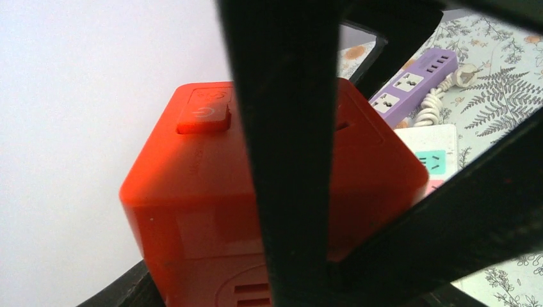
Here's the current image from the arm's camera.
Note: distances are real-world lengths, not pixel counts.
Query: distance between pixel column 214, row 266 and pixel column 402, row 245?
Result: As the crow flies, pixel column 214, row 266 to pixel column 402, row 245 is 3.7 centimetres.
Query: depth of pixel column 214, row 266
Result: Judging by eye, pixel column 214, row 266 is 5.8 centimetres from the camera.
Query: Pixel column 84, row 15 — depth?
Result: The distance between the lens and pixel column 84, row 15 is 42.2 centimetres.
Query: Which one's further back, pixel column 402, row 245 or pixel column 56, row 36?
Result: Of the pair pixel column 402, row 245 and pixel column 56, row 36, the one farther out is pixel column 56, row 36.
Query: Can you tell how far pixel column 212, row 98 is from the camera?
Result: The estimated depth of pixel column 212, row 98 from the camera is 8.2 centimetres.
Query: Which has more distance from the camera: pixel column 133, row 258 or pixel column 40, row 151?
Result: Comparing pixel column 133, row 258 and pixel column 40, row 151, the more distant object is pixel column 133, row 258.
